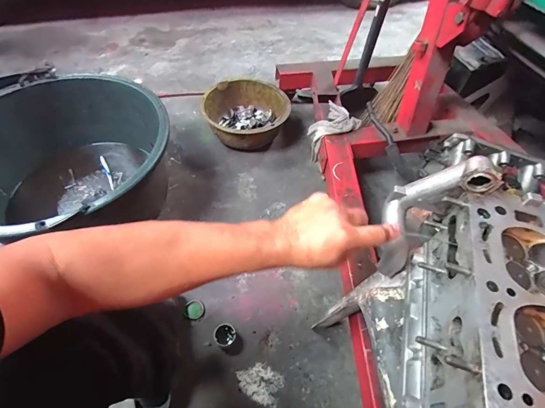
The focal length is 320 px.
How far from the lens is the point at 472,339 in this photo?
0.286 m

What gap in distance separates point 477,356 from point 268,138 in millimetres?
963

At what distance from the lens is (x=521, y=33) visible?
2.391 feet

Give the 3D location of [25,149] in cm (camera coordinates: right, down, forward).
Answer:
(-81.8, -18.1, 104.5)

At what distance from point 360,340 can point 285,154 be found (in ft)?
2.309

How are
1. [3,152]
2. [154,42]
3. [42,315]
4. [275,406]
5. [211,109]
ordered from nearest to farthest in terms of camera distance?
[42,315] < [275,406] < [3,152] < [211,109] < [154,42]

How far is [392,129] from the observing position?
974 millimetres

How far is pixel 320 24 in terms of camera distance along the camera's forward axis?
1.845 metres

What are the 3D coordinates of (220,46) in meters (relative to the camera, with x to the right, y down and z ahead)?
(-0.268, -0.817, 1.639)

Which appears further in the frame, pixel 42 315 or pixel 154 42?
pixel 154 42

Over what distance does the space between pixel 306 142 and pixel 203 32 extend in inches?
40.72

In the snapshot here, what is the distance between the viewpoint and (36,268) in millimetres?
251

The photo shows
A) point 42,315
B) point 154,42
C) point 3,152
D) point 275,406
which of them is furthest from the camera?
point 154,42

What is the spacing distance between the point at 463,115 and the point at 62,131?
4.470ft

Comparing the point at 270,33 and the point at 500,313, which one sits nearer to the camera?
the point at 500,313

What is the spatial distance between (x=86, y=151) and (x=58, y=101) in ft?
0.674

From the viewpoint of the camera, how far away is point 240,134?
1.083 metres

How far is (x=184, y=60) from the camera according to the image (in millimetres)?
1556

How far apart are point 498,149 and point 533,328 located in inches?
26.27

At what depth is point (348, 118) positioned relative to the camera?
3.280ft

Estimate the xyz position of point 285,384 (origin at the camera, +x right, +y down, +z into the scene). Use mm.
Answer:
(31, 416, 728)

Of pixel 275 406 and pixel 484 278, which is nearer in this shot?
pixel 484 278

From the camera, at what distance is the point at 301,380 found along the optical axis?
2.406ft
